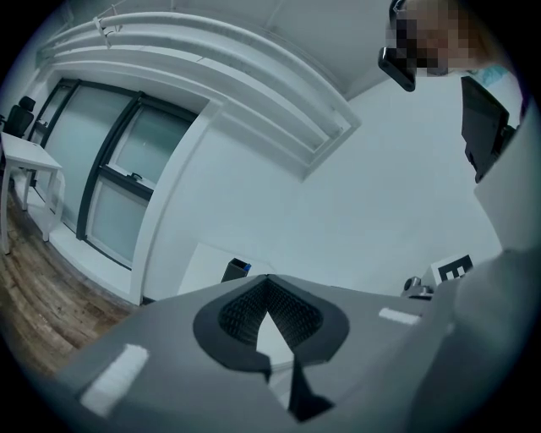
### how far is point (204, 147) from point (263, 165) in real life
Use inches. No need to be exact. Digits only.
19

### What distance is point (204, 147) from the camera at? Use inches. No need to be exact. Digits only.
32

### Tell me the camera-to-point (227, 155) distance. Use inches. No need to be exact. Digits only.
35

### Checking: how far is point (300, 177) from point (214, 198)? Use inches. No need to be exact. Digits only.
31

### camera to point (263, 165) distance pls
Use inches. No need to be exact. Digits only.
39

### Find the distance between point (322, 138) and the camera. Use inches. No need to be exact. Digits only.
42

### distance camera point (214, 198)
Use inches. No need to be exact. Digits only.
34

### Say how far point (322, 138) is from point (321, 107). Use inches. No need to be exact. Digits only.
12

